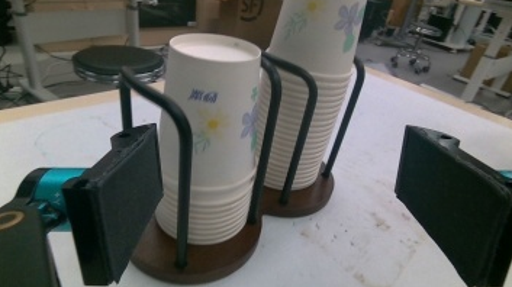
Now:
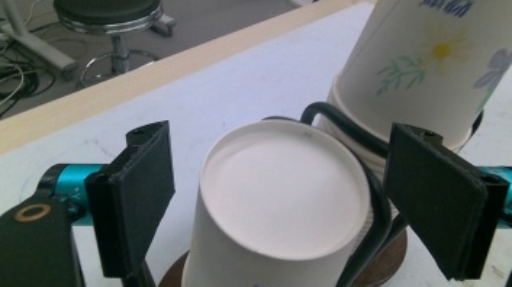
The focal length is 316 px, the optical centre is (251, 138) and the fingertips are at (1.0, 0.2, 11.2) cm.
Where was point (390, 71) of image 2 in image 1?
[290, 23]
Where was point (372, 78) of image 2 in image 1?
[282, 30]
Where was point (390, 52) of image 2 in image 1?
[289, 12]
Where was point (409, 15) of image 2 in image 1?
out of view
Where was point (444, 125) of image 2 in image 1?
[326, 56]
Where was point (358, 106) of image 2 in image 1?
[278, 51]
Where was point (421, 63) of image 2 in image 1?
[303, 14]
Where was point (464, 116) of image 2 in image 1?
[336, 49]
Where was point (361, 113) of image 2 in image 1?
[279, 54]
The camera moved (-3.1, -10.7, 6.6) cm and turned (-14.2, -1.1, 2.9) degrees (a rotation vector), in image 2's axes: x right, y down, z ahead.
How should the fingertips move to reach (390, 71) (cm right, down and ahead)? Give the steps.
In image 1: (290, 23)
Lens distortion: small
With the camera's turn undone = (290, 23) rotated by (14.2, 1.1, -2.9) degrees = (293, -80)
Disparity in y = -80 - 71 = -151 px
Pixels from centre = -80 - 138 = -218 px
Depth = (focal length * move down - pixels from centre * move ahead) / disparity = (316 * (-10.7) - (-218) * 6.6) / (-151) = (-3381.2 - (-1438.8)) / (-151) = -1942.4 / (-151) = 12.9 cm
Right of the camera = (x - centre x) * depth / focal length = (390 - 251) * 12.9 / 316 = 5.7 cm
Down from the camera = (y - centre y) * depth / focal length = (71 - 138) * 12.9 / 316 = -2.7 cm
From the fingertips = (right, down, depth) - fingertips = (5.7, -2.7, 12.9) - (1.0, 0.2, 11.2) = (4.7, -2.9, 1.7) cm
Between the fingers? no
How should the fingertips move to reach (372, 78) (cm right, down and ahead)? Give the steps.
In image 1: (282, 30)
Lens distortion: small
With the camera's turn undone = (282, 30) rotated by (14.2, 1.1, -2.9) degrees = (284, -70)
Disparity in y = -70 - 78 = -148 px
Pixels from centre = -70 - 138 = -208 px
Depth = (focal length * move down - pixels from centre * move ahead) / disparity = (316 * (-10.7) - (-208) * 6.6) / (-148) = (-3381.2 - (-1372.8)) / (-148) = -2008.4 / (-148) = 13.6 cm
Right of the camera = (x - centre x) * depth / focal length = (372 - 251) * 13.6 / 316 = 5.2 cm
Down from the camera = (y - centre y) * depth / focal length = (78 - 138) * 13.6 / 316 = -2.6 cm
From the fingertips = (right, down, depth) - fingertips = (5.2, -2.6, 13.6) - (1.0, 0.2, 11.2) = (4.2, -2.8, 2.4) cm
Between the fingers? no
